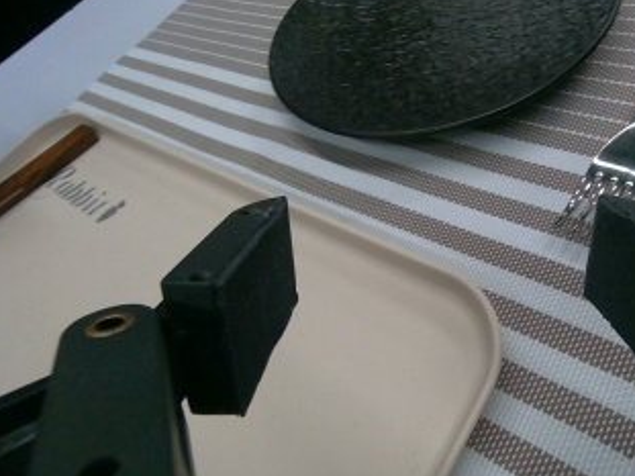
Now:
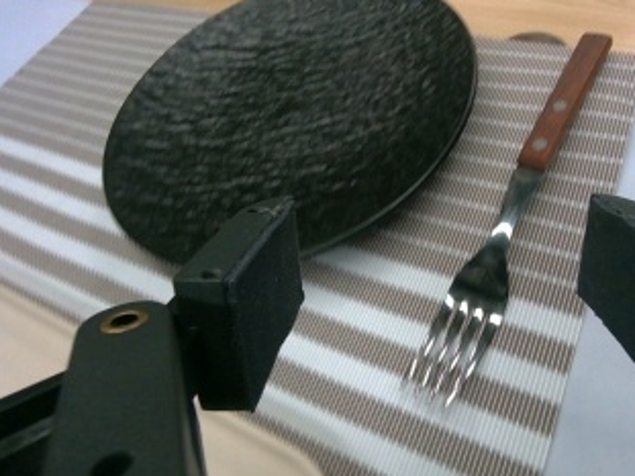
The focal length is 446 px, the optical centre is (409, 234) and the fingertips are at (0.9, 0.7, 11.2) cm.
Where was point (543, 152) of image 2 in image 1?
out of view
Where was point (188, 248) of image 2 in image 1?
[351, 122]
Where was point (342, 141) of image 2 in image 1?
[488, 42]
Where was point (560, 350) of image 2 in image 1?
out of view
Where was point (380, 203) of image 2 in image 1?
[515, 96]
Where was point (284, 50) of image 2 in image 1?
out of view
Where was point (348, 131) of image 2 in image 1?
[493, 35]
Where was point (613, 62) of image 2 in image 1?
out of view
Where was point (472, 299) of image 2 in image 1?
[614, 173]
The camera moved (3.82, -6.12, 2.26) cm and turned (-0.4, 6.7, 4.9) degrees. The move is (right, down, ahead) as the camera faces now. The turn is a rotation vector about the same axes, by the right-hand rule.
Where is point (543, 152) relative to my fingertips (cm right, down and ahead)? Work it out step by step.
Same point in image 1: out of view, so can't triangulate
Depth ≈ 18.9 cm
Right of the camera = (x - centre x) × depth / focal length = (543 - 409) × 18.9 / 446 = 5.7 cm
Down from the camera = (y - centre y) × depth / focal length = (152 - 234) × 18.9 / 446 = -3.5 cm
Offset = (right, down, depth) - fingertips = (5.7, -3.5, 18.9) - (0.9, 0.7, 11.2) = (4.8, -4.2, 7.7) cm
Would the fingertips close on that exact spot? no
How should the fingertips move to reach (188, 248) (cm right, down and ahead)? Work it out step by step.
Same point in image 1: (351, 122)
Lens distortion: small
Without the rotation = (351, 122) rotated by (0.4, -6.7, -4.9) degrees = (287, 124)
Disparity in y = 124 - 248 = -124 px
Pixels from centre = 124 - 234 = -110 px
Depth = (focal length × move down - pixels from centre × move ahead) / disparity = (446 × (-6.12) - (-110) × 2.26) / (-124) = (-2729.52 - (-248.6)) / (-124) = -2480.92 / (-124) = 20.0 cm
Right of the camera = (x - centre x) × depth / focal length = (188 - 409) × 20.0 / 446 = -9.9 cm
Down from the camera = (y - centre y) × depth / focal length = (248 - 234) × 20.0 / 446 = 0.6 cm
Offset = (right, down, depth) - fingertips = (-9.9, 0.6, 20.0) - (0.9, 0.7, 11.2) = (-10.8, -0.1, 8.8) cm
Would the fingertips close on that exact spot? no
